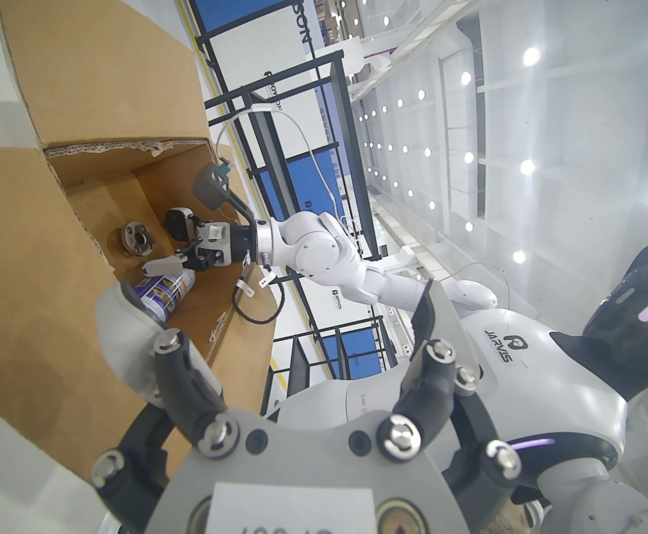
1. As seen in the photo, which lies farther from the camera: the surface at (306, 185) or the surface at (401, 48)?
The surface at (401, 48) is the farther one.
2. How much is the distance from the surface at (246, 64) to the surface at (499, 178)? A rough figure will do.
I get 4.5 metres.
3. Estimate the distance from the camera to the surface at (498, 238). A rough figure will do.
4.6 metres or so.
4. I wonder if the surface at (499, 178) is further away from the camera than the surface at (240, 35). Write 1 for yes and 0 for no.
1
